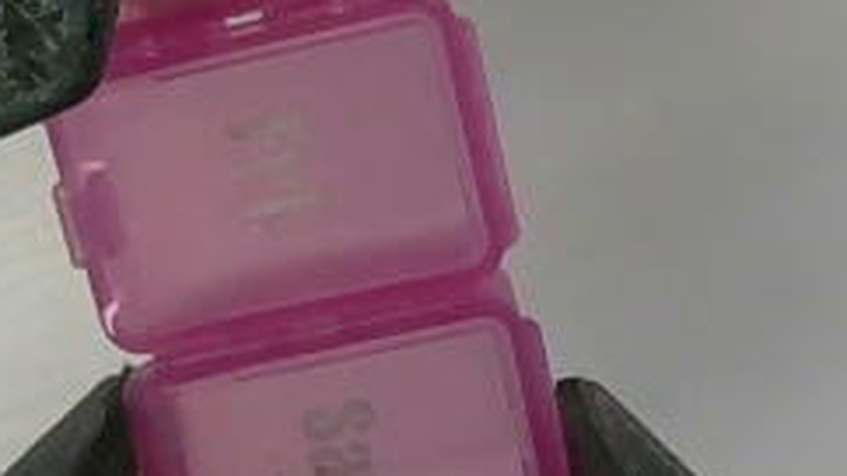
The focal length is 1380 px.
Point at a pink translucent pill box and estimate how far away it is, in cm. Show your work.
Position in the image: (285, 211)
Edges: (58, 196), (489, 102)
Span in pixels = sqrt((489 - 58)**2 + (196 - 102)**2) = 441 px
Physical span ~ 4.0 cm
Depth = focal length * physical span / span in pixels = 1380 * 4.0 / 441 = 12.5 cm
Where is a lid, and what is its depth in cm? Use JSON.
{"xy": [355, 467], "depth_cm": 12.9}
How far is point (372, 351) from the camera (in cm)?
12.7
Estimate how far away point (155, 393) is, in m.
0.129
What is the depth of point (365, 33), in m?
0.122
